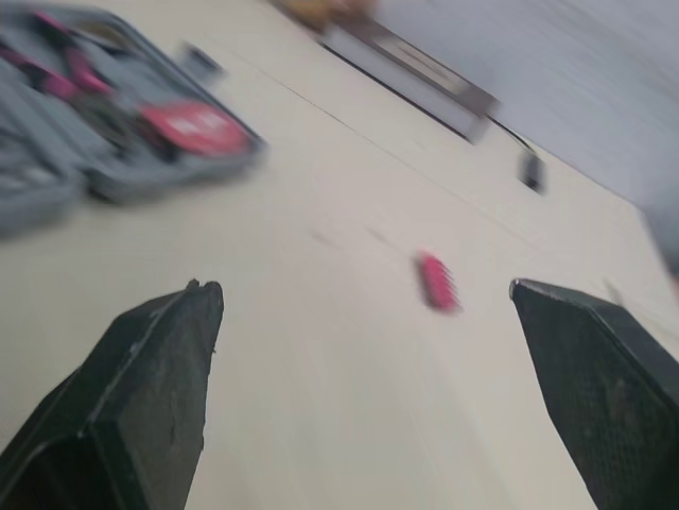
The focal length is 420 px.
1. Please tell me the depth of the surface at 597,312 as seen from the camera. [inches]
2.8 inches
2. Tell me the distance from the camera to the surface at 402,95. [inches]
24.0 inches
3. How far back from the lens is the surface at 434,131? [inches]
22.8 inches
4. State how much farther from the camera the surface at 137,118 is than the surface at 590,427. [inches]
8.1 inches
